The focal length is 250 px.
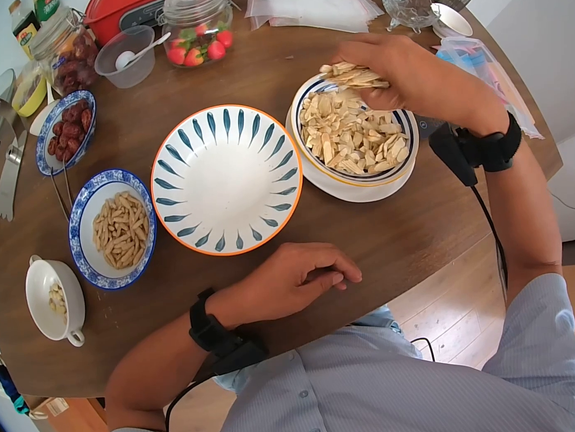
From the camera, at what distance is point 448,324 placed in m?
1.079

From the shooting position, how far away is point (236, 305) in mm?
241

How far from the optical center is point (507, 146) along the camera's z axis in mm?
149

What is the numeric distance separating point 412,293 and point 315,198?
39.28 inches

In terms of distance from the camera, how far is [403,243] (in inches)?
13.16

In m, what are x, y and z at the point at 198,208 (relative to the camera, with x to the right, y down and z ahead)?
(-0.111, -0.008, 0.304)

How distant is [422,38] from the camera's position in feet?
1.356

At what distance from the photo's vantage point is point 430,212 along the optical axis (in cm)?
34.8

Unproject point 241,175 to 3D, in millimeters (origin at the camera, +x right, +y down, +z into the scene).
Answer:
(-59, -51, 318)

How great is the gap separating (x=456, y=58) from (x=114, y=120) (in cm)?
61.0

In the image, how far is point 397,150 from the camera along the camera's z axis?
0.310 metres

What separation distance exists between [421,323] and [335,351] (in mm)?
1033

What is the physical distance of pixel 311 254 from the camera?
0.253m

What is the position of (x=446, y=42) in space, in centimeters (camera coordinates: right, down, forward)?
(29.2, -33.1, 32.5)

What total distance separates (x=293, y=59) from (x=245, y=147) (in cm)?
19.0

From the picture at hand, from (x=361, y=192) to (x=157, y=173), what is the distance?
0.258 metres

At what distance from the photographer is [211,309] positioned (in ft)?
0.794
